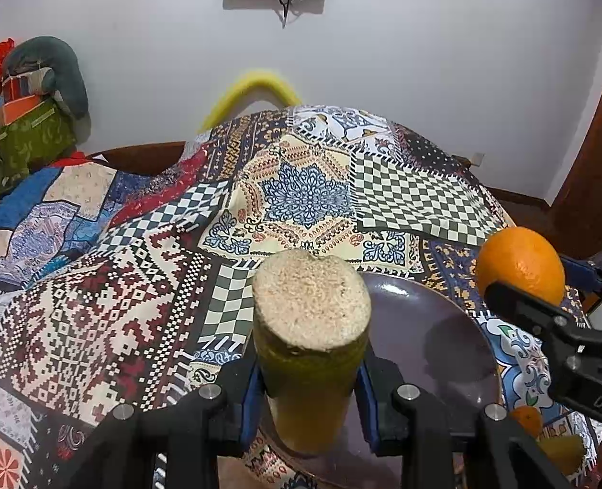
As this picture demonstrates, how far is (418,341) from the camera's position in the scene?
21.5 cm

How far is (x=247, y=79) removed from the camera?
3.723 ft

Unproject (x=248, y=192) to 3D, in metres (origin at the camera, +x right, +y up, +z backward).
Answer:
(-0.061, 0.062, -0.339)

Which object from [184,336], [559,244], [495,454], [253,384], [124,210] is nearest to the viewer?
[495,454]

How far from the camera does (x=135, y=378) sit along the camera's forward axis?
16.3cm

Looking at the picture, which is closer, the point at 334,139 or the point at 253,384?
the point at 253,384

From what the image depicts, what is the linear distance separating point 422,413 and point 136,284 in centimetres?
22.4

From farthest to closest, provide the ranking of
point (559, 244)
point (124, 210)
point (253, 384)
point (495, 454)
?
point (559, 244) → point (124, 210) → point (253, 384) → point (495, 454)

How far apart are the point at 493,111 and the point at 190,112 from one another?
1574mm

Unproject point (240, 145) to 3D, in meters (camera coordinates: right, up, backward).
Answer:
(-0.103, 0.170, -0.477)

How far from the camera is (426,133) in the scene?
1.376 metres

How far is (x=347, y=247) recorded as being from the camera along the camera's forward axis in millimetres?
315

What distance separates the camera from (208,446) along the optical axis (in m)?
0.057

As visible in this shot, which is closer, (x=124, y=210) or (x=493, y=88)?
(x=124, y=210)

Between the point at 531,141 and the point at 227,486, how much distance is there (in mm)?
2123

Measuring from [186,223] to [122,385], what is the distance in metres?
0.172

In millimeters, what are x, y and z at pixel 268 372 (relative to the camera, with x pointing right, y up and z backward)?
(-10, -39, -83)

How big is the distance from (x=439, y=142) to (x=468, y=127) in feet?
0.673

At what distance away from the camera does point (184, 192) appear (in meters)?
0.393

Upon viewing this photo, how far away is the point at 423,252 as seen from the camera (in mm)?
323

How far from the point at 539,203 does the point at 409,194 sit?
2126mm

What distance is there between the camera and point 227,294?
0.254 m

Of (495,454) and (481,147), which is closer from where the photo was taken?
(495,454)
